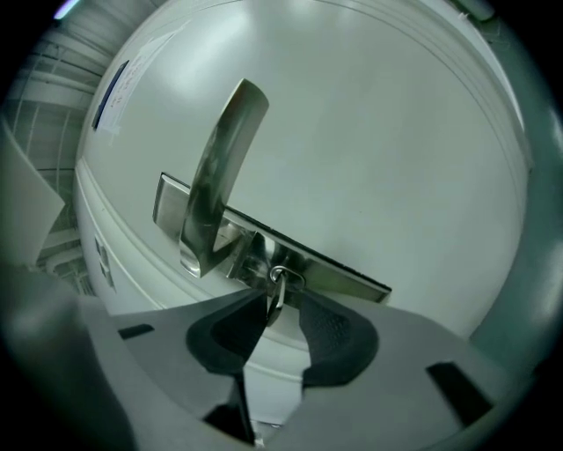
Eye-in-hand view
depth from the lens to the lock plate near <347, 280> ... 12.4 centimetres.
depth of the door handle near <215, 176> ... 6.5 centimetres.
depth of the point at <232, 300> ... 7.7 centimetres.
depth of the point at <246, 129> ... 6.5 centimetres.
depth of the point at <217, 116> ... 11.6 centimetres.
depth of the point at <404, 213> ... 11.1 centimetres.
